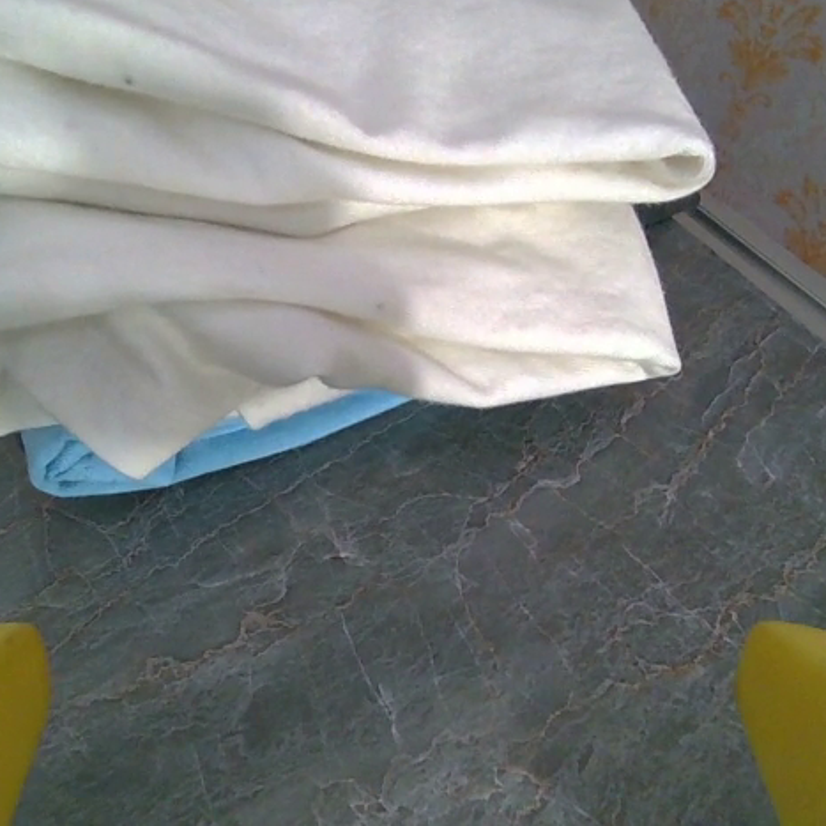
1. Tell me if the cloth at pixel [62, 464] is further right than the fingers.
no
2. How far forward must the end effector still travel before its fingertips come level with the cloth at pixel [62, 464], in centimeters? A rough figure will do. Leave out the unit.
7
